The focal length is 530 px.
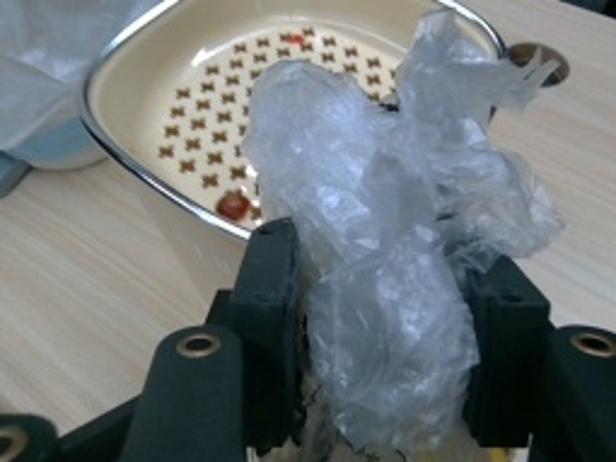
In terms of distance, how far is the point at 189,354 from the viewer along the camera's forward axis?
0.231 ft

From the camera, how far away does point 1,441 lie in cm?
6.1

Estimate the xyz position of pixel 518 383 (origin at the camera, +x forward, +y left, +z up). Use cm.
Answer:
(7.7, -3.1, -2.3)

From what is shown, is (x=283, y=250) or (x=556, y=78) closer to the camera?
(x=283, y=250)

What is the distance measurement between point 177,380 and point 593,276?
0.282 metres

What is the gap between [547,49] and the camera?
39.0 cm

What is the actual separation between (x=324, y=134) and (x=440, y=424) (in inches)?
2.35

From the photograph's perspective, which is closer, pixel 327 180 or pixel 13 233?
pixel 327 180

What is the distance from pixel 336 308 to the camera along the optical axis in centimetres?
8.0

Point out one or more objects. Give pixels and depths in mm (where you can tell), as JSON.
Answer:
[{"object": "strainer container", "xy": [170, 117]}, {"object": "plastic wrapper", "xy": [399, 250], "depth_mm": 86}]

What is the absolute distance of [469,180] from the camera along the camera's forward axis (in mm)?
92

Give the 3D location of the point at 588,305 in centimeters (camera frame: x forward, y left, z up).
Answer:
(27.8, -15.1, -4.0)

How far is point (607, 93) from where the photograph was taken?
0.362 metres

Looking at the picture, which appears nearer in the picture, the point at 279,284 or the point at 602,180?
the point at 279,284

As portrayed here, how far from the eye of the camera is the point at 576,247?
297mm

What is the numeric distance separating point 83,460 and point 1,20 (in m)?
0.231

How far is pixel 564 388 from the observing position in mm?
66
